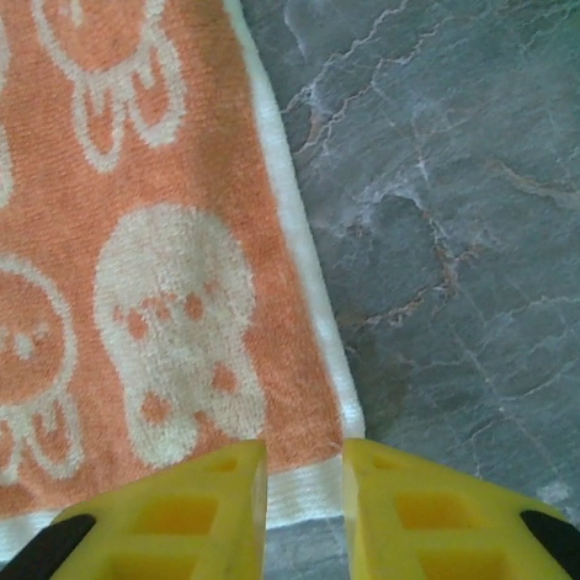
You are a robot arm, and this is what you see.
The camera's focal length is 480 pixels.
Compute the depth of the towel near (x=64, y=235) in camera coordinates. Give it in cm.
About 13.2 centimeters
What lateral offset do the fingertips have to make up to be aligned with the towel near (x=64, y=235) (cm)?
Left by 6.6 centimeters
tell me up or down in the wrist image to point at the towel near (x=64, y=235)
Up
